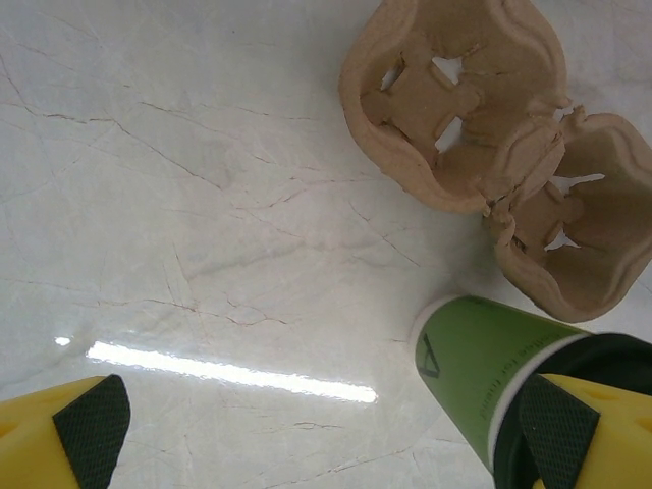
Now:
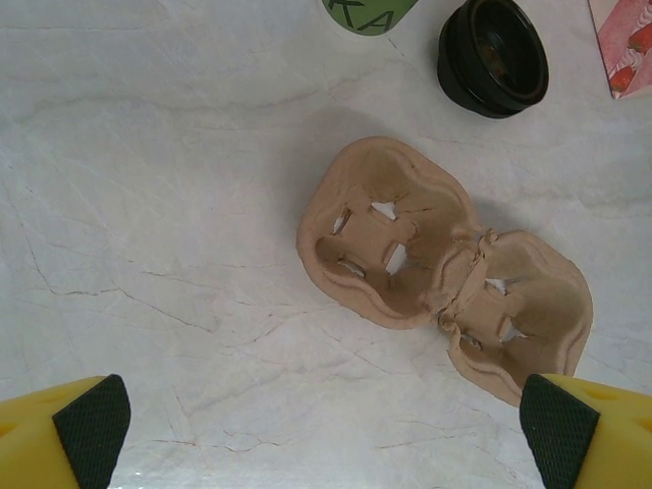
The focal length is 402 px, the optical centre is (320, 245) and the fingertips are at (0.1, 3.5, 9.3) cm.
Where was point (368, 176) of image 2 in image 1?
[437, 16]
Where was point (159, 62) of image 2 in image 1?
out of view
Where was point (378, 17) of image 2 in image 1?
out of view
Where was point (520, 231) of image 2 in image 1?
[614, 116]
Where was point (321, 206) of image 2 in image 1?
[378, 38]
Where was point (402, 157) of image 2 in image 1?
out of view
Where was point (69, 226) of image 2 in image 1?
[48, 26]
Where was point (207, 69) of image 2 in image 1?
out of view
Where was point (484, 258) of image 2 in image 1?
[564, 142]
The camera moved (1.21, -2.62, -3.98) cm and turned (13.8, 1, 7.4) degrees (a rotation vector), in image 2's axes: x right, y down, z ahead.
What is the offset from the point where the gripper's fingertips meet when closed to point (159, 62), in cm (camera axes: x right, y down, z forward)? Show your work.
In image 1: out of view, so can't triangulate
Estimated depth ≈ 25.4 cm
Right of the camera ≈ -10.3 cm
Down from the camera ≈ -11.7 cm
From the fingertips = (right, down, depth) - fingertips = (-10.3, -11.7, 25.4) - (0.1, 3.5, 9.3) = (-10.4, -15.2, 16.1) cm
Between the fingers? no
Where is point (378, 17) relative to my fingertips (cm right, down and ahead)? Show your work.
In image 1: out of view, so can't triangulate
Estimated depth ≈ 25.9 cm
Right of the camera ≈ 3.8 cm
Down from the camera ≈ -14.9 cm
From the fingertips = (right, down, depth) - fingertips = (3.8, -14.9, 25.9) - (0.1, 3.5, 9.3) = (3.7, -18.4, 16.6) cm
Between the fingers? no
